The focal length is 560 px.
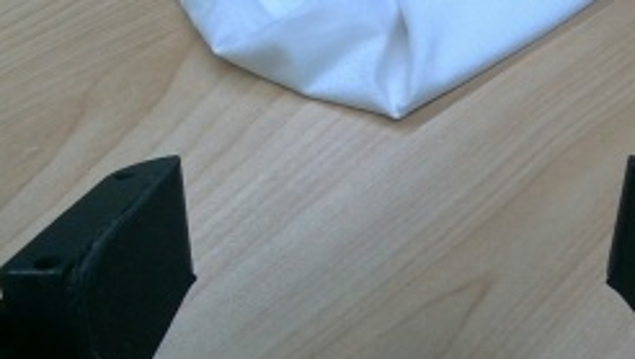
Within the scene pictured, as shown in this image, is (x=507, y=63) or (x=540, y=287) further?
(x=507, y=63)

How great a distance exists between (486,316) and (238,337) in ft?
0.210

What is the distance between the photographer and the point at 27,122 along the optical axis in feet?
0.608

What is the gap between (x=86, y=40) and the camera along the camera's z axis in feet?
0.666

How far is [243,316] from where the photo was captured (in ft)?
0.482

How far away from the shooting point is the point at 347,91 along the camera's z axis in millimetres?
178

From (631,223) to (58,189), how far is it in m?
0.153

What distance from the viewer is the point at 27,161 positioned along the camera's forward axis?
6.99 inches

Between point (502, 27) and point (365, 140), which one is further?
point (502, 27)

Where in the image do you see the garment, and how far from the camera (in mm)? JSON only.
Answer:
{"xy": [378, 19], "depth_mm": 180}

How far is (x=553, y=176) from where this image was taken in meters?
0.162

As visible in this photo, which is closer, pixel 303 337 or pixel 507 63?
pixel 303 337

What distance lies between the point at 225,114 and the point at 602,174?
0.117 meters

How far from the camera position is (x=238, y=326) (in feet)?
0.478

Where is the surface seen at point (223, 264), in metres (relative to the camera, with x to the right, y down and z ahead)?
(-0.025, 0.023, 0.155)

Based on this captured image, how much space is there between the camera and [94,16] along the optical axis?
0.209 m

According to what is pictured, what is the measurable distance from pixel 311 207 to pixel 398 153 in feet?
0.105

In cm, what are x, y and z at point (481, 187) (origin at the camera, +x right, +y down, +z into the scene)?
(4.8, 0.2, 16.2)
